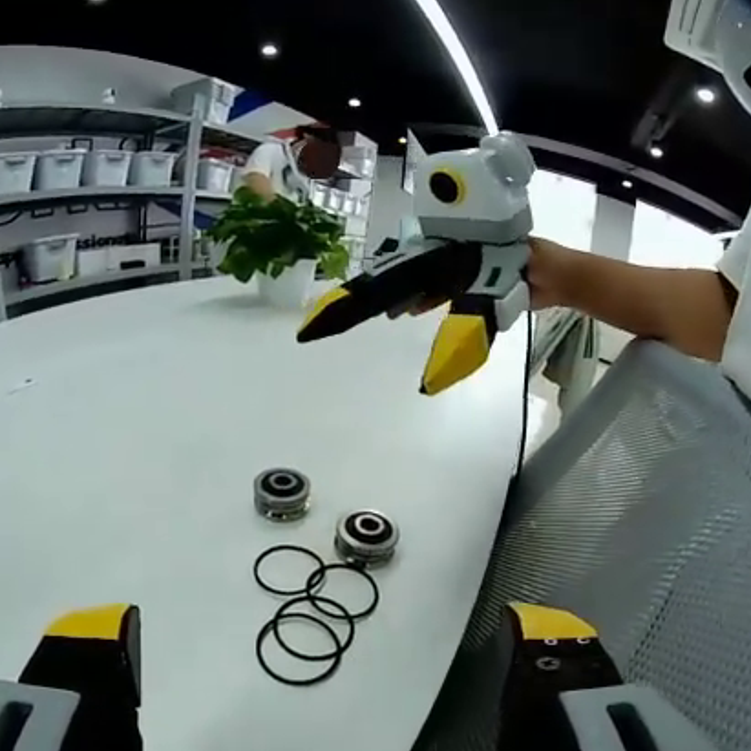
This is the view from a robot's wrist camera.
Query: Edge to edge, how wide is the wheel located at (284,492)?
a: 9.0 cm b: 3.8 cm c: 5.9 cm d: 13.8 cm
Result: b
